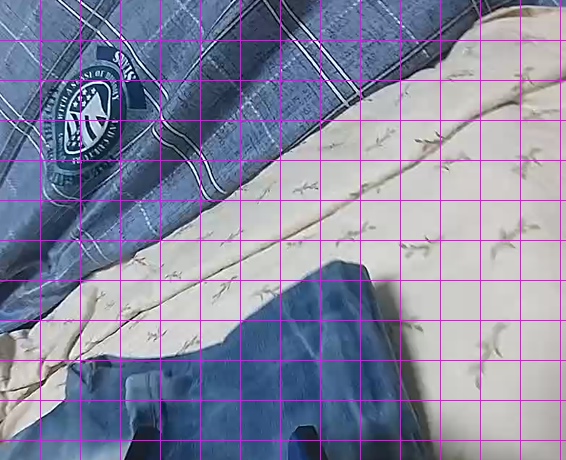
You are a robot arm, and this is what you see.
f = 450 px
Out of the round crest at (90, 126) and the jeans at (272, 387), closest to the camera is the jeans.
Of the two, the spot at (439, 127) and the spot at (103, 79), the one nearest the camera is the spot at (439, 127).
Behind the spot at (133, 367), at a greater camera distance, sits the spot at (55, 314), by 22.1 centimeters.
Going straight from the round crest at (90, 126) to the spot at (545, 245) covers 41.7 centimeters.
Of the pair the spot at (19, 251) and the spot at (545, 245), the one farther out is the spot at (19, 251).
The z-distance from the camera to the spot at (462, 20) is 33.1 centimeters.
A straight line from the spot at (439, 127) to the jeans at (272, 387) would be 18.9 centimeters long.
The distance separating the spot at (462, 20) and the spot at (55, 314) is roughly 56.0 centimeters.
